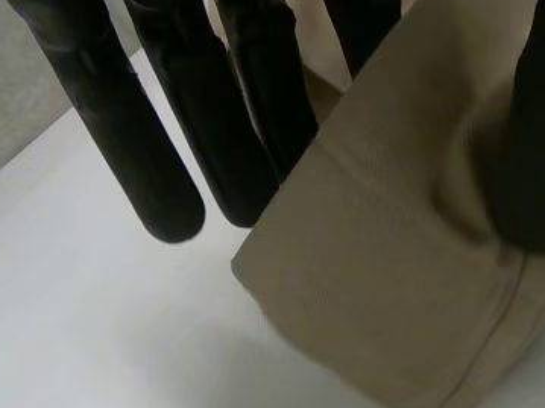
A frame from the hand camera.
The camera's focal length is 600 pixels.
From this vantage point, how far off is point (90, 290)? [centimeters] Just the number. 36.4
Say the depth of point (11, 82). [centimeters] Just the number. 60.3
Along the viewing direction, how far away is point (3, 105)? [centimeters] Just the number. 60.1
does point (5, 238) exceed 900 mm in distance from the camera no
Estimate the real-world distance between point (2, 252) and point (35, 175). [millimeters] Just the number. 100
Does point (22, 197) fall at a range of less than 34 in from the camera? yes
